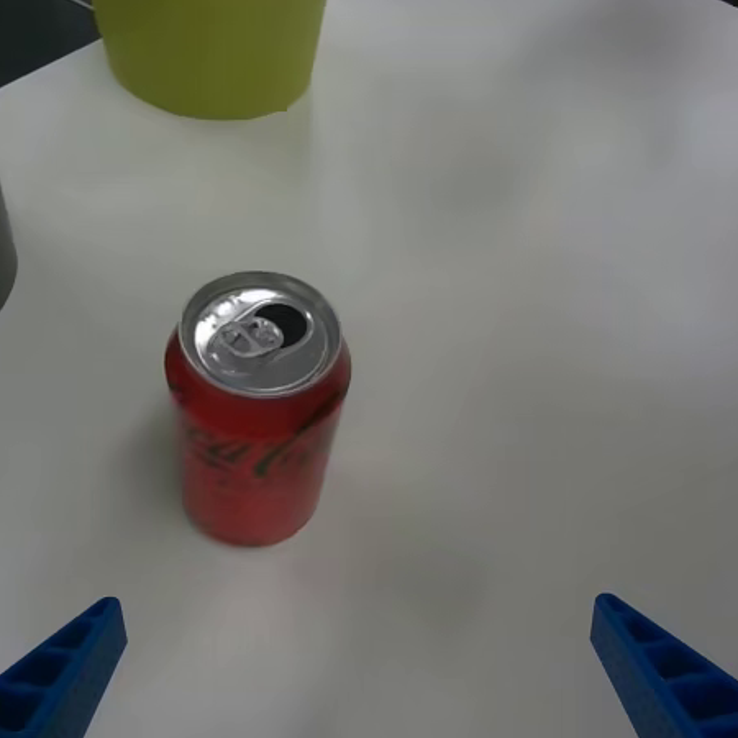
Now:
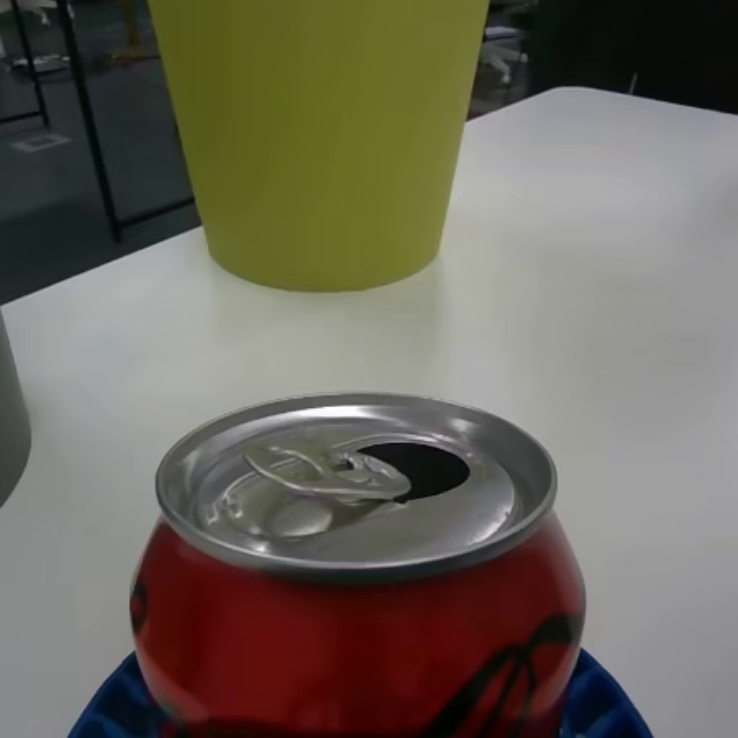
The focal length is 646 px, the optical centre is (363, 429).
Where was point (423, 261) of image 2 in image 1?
[295, 96]
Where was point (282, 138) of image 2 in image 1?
out of view
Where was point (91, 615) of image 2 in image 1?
[96, 361]
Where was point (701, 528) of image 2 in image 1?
[469, 306]
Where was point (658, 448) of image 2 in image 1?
[453, 255]
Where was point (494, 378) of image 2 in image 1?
[349, 200]
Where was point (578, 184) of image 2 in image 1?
[429, 14]
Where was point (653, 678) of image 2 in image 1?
[428, 386]
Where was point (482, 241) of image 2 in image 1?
[345, 73]
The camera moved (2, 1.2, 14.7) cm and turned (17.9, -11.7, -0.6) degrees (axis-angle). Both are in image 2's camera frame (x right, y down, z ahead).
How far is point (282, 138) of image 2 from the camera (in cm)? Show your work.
Match in image 1: out of view, so can't triangulate
Depth ≈ 32.6 cm
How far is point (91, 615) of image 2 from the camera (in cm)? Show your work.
Match in image 1: (96, 361)
Lens distortion: small
With the camera's turn undone = (96, 361) rotated by (-17.9, 11.7, 0.6) degrees = (238, 562)
Shift in x = 238 − 91 = 147 px
Pixels from centre = 238 − 363 = -125 px
Depth = (focal length × move right − pixels from centre × move ahead) / shift = (646 × 2 − (-125) × 14.7) / 147 = (1292 − (-1837.5)) / 147 = 3129.5 / 147 = 21.3 cm
